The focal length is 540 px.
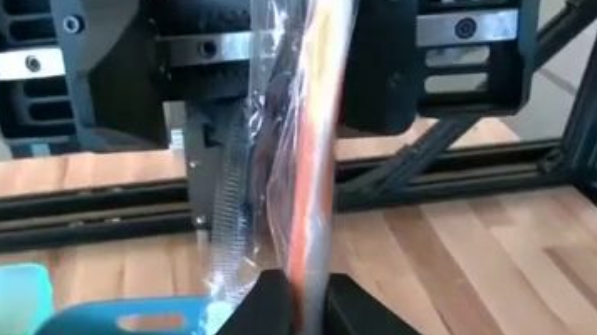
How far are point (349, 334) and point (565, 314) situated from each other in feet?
1.504

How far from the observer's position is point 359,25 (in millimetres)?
165

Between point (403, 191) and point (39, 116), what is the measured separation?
0.450 metres

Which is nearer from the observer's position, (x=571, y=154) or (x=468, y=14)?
(x=468, y=14)

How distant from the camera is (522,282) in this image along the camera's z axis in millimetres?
499

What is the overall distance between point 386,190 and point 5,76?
449mm

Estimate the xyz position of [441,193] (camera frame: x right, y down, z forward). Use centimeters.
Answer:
(15.4, 2.9, 60.2)

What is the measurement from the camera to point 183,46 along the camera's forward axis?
0.601 ft

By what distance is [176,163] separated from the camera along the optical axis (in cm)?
64.4

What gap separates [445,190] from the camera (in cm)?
60.1

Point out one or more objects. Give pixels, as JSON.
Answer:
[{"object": "clear glossy wrapper", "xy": [304, 158]}]

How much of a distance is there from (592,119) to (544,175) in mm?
73

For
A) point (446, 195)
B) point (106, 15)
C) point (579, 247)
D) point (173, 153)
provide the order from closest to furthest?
point (106, 15) < point (579, 247) < point (446, 195) < point (173, 153)

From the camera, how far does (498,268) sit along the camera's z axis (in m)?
0.514

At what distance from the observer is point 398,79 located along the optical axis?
0.566 ft

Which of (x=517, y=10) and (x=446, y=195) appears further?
(x=446, y=195)

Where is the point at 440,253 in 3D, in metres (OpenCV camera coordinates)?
(0.136, 0.084, 0.531)

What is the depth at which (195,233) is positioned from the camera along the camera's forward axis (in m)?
0.539
